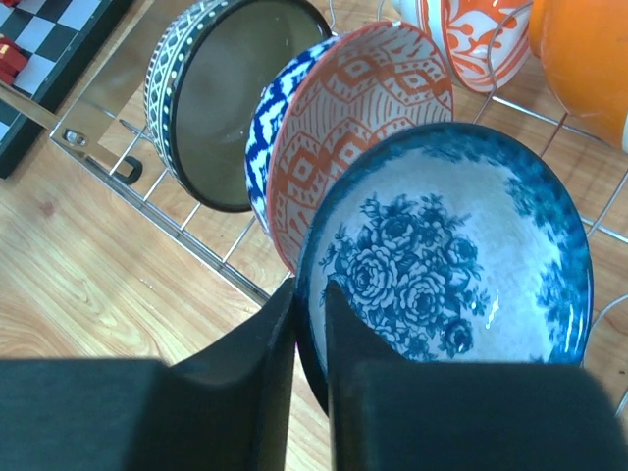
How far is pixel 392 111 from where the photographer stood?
22.1cm

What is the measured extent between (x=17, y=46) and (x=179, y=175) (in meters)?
0.336

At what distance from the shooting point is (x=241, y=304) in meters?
0.284

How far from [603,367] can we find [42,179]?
440mm

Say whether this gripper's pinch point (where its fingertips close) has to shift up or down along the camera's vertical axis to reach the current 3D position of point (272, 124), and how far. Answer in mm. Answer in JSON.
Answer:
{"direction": "up", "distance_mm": 58}

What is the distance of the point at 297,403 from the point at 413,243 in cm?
15.4

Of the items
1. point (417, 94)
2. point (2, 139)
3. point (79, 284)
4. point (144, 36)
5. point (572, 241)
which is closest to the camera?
point (572, 241)

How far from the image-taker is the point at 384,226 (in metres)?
0.142

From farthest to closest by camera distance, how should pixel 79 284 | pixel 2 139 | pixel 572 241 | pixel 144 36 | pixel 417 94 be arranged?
pixel 2 139
pixel 79 284
pixel 144 36
pixel 417 94
pixel 572 241

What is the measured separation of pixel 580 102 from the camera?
17.5cm

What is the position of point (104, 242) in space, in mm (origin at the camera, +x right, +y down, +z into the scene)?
(-164, 6, 335)

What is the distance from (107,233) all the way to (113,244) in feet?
0.042

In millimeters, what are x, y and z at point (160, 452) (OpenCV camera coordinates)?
(-13, 18, 36)

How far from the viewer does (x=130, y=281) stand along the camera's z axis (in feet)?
1.040

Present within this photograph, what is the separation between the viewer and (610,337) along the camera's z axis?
0.214 metres

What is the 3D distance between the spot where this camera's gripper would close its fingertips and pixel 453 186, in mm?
60

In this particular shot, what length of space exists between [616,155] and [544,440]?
10.72 inches

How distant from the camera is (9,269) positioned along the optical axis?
358mm

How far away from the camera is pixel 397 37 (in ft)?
0.565

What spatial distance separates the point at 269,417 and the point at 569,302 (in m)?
0.115

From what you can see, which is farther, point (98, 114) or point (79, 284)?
point (79, 284)

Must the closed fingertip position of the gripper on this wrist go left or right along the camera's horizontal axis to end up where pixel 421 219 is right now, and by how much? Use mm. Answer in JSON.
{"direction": "right", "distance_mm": 37}

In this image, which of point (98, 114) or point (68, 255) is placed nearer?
point (98, 114)

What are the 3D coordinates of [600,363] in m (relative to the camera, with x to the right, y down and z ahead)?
(0.148, 0.066, 0.212)

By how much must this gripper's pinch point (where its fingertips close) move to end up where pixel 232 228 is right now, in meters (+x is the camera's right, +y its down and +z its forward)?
(-0.058, -0.024, 0.155)

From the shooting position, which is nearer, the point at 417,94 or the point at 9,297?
the point at 417,94

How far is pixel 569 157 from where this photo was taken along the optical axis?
247 mm
